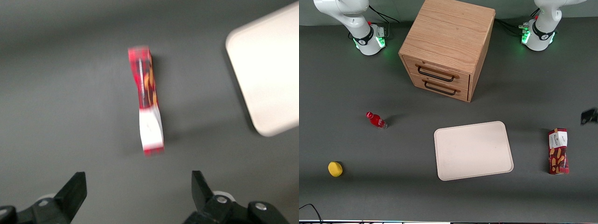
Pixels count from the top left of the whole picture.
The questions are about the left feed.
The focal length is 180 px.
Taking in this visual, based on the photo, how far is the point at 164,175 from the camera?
47.2 centimetres

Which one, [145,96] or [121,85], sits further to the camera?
[121,85]

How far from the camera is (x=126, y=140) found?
1.509 feet

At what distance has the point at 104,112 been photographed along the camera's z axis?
1.476ft

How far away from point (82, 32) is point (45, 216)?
42.9cm

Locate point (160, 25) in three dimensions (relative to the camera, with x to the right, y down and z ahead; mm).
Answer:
(23, -208, 422)

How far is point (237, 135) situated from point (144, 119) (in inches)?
10.14

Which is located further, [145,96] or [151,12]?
[151,12]

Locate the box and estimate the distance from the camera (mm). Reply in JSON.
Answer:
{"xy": [149, 100], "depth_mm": 356}

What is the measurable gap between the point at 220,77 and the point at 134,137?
0.261m

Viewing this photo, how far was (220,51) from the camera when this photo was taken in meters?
0.430

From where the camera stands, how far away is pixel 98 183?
47.6cm

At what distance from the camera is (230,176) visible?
47.2cm

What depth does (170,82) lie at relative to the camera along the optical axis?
1.444 feet

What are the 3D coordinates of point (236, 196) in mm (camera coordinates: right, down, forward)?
(227, 218, 478)

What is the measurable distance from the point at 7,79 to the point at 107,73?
0.245 metres

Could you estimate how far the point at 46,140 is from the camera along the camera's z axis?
0.460 meters
